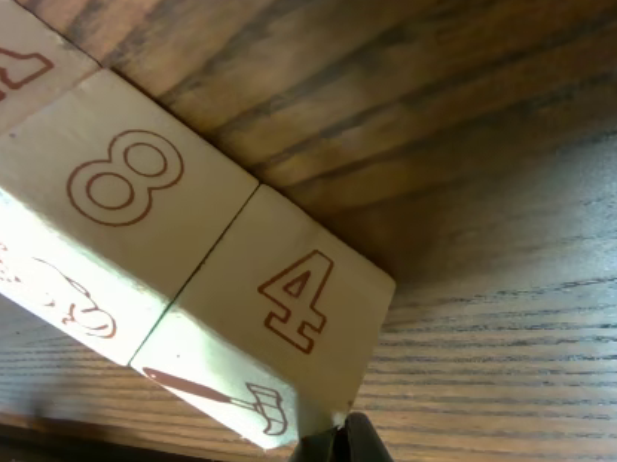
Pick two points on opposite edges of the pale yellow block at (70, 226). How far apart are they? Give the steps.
True size ≈ 4.1 cm
Endpoints: (16, 300), (159, 107)
Apparent size = √((159 − 16)² + (300 − 107)²) = 240 px
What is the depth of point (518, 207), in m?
0.07
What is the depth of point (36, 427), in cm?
30.1
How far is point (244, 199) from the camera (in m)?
0.08
